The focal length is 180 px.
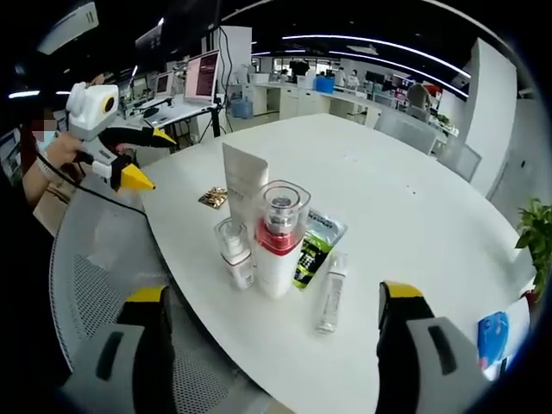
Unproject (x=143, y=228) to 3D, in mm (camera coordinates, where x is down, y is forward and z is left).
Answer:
(46, 315, 280)

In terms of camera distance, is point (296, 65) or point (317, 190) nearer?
point (317, 190)

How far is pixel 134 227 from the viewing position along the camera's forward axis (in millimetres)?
313

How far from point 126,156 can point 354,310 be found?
1.254 feet

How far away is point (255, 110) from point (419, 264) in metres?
3.901

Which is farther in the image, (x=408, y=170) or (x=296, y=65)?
(x=296, y=65)

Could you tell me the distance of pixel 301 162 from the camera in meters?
0.516

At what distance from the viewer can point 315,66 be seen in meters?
4.341

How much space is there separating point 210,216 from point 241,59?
4472mm

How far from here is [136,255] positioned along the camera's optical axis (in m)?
0.263

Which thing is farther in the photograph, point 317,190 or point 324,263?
point 317,190

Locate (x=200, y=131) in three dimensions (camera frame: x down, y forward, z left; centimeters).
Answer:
(-89.5, 190.9, 87.7)

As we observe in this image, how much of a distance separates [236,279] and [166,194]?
31.9 centimetres

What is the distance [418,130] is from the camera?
79.8cm

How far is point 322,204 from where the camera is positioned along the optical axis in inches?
14.89

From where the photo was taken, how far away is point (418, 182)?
480 millimetres

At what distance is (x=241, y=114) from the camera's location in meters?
3.326

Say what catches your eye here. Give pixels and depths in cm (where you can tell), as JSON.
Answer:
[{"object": "white desk", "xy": [405, 198], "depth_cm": 40.6}, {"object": "white tube", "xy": [245, 183], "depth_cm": 15.7}, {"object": "small clear bottle", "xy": [235, 253]}, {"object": "tall white pump bottle", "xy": [278, 246], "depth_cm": 14.7}, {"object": "green sachet", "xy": [315, 244], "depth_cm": 29.6}, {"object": "slim clear bottle", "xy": [331, 293]}]
